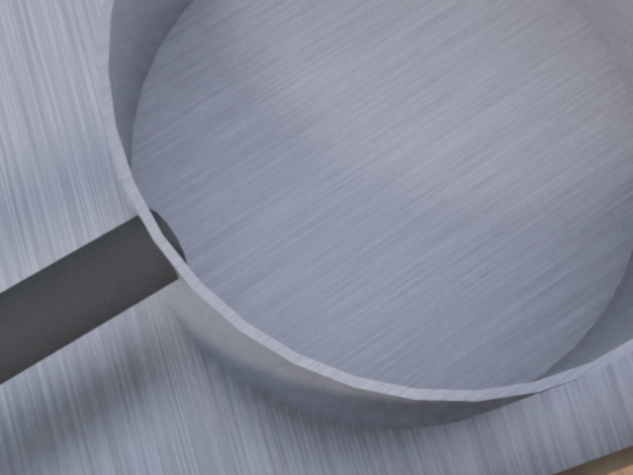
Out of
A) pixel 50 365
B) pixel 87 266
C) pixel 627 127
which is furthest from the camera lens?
pixel 627 127

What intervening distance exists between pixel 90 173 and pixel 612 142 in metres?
0.192

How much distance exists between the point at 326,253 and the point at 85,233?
8.6cm

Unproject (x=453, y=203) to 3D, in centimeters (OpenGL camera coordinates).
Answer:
(5.0, 1.2, -53.4)

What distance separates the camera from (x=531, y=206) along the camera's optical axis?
0.536 meters

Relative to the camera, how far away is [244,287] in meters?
0.520

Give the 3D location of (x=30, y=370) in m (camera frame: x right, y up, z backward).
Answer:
(-0.099, -0.046, -0.511)

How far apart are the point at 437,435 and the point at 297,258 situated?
0.262 ft

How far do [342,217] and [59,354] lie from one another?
0.111 metres

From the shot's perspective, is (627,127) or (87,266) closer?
(87,266)

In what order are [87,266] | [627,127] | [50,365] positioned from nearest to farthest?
[87,266] → [50,365] → [627,127]

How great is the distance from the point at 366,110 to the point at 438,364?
9.6cm

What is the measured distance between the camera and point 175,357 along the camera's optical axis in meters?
0.516

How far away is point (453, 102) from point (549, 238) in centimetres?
6.1

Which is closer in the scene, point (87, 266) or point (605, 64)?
point (87, 266)

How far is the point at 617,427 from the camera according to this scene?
1.724 feet

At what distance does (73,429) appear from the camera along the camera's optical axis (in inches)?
19.99

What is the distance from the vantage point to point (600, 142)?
544 mm

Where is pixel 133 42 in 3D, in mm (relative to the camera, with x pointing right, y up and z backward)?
(-60, 64, -482)

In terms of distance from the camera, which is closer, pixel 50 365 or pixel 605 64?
pixel 50 365

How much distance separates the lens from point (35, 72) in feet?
1.753

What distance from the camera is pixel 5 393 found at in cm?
50.8

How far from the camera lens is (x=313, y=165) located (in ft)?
1.746
